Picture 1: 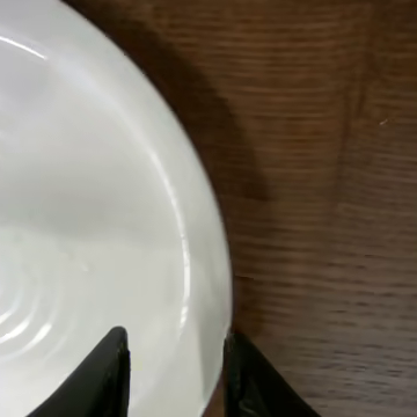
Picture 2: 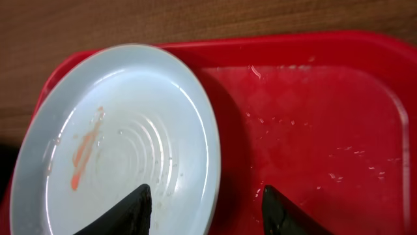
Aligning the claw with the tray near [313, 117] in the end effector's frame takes 0.063m to the right and 0.019m up.
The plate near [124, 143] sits 0.098m from the gripper's fingertips.
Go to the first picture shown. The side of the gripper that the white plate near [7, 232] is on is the left.
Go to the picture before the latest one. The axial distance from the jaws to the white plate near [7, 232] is 0.035m.
